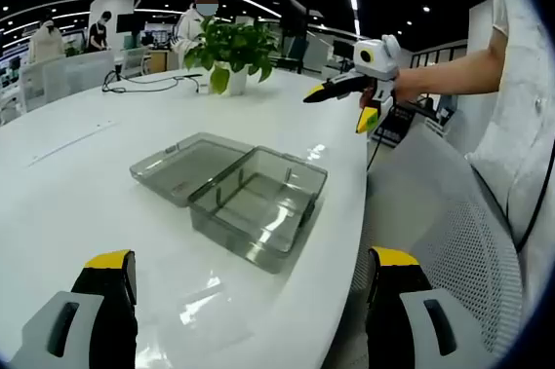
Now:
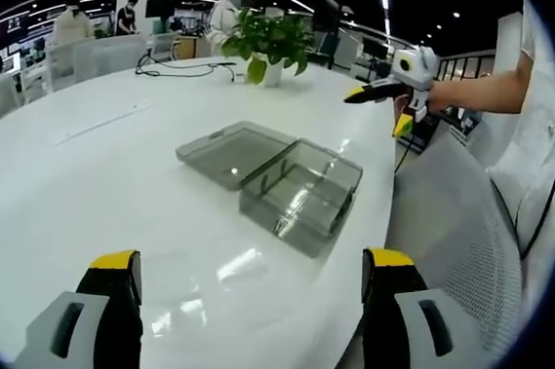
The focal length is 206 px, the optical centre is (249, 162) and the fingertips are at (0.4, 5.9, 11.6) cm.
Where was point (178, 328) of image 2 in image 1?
[143, 348]
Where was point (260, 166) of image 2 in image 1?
[213, 178]
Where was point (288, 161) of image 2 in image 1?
[245, 170]
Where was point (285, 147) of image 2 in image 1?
[241, 156]
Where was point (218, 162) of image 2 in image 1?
[171, 177]
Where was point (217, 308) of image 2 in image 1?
[177, 329]
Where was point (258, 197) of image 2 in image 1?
[212, 212]
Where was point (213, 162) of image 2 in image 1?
[167, 178]
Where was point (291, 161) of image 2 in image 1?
[248, 170]
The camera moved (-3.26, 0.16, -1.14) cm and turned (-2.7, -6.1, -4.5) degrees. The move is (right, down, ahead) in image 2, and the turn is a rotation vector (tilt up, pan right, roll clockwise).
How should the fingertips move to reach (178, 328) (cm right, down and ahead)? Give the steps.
In image 1: (143, 348)
Lens distortion: too large to triangulate
Estimated depth ≈ 12.5 cm
Right of the camera ≈ -6.0 cm
Down from the camera ≈ 14.2 cm
Offset = (right, down, depth) - fingertips = (-6.0, 14.2, 12.5) - (0.4, 5.9, 11.6) = (-6.4, 8.3, 0.9) cm
Would the fingertips close on that exact spot? no
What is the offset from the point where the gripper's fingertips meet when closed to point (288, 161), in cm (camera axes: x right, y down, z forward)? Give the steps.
In image 1: (245, 170)
Lens distortion: small
With the camera's turn undone = (245, 170) rotated by (2.7, 6.1, 4.5) degrees = (267, 161)
Parallax in x = 267 - 288 = -21 px
Pixels from centre = 267 - 249 = 18 px
Depth = (focal length · move right - pixels from centre · move ahead) / parallax = (206 · (-3.26) - 18 · (-1.14)) / (-21) = (-671.56 - (-20.52)) / (-21) = -651.04 / (-21) = 31.0 cm
Right of the camera = (x - centre x) · depth / focal length = (288 - 249) · 31.0 / 206 = 5.9 cm
Down from the camera = (y - centre y) · depth / focal length = (161 - 162) · 31.0 / 206 = -0.2 cm
Offset = (right, down, depth) - fingertips = (5.9, -0.2, 31.0) - (0.4, 5.9, 11.6) = (5.5, -6.1, 19.4) cm
Would the fingertips close on that exact spot? no
